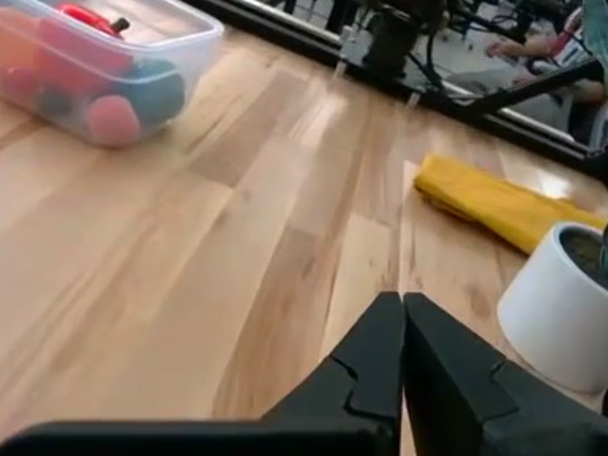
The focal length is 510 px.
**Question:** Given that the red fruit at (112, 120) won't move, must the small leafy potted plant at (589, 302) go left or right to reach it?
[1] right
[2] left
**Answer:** 2

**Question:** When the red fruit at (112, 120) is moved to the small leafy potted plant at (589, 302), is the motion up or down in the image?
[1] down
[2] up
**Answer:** 1

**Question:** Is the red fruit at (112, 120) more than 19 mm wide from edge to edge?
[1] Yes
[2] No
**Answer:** 1

